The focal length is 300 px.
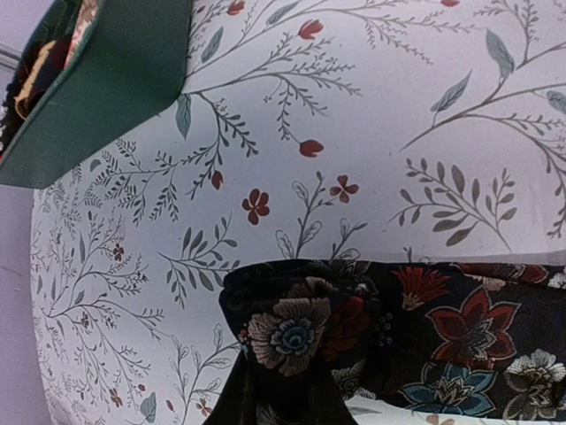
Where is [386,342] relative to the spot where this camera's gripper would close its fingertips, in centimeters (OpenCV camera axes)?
(4.1, 0.0, 1.1)

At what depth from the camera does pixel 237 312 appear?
0.251ft

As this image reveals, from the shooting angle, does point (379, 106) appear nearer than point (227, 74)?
Yes

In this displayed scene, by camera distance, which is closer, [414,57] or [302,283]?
[302,283]

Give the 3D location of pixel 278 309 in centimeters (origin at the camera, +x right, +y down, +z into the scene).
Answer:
(-0.1, 2.5, 7.3)

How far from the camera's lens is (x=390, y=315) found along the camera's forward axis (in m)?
0.10

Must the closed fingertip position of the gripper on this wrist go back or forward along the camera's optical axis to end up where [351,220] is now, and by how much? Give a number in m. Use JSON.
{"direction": "forward", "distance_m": 0.034}

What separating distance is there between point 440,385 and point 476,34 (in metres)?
0.16

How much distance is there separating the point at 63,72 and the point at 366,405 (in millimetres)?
226

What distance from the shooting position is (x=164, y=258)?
179 millimetres

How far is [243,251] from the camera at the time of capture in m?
0.15

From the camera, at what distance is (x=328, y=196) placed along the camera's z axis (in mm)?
134

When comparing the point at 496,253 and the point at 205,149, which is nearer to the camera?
the point at 496,253

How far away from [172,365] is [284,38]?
212 millimetres

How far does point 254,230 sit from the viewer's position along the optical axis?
0.492 feet

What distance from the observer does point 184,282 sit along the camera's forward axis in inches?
6.61

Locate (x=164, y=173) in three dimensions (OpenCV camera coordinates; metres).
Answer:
(-0.077, -0.023, 0.190)

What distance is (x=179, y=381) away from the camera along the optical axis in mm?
161

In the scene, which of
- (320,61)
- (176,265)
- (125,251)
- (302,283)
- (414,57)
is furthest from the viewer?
(125,251)

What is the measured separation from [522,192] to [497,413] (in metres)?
0.09

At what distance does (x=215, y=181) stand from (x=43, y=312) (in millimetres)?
320

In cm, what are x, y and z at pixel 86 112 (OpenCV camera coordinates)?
(-13.3, -6.5, 17.1)

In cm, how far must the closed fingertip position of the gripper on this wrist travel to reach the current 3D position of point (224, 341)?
6.6

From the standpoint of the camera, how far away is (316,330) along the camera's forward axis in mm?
76

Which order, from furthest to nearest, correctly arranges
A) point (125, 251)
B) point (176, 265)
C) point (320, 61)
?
point (125, 251), point (176, 265), point (320, 61)

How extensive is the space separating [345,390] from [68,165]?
0.31 meters

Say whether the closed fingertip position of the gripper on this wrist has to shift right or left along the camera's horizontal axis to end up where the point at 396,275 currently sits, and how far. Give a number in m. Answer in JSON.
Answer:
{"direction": "right", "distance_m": 0.044}
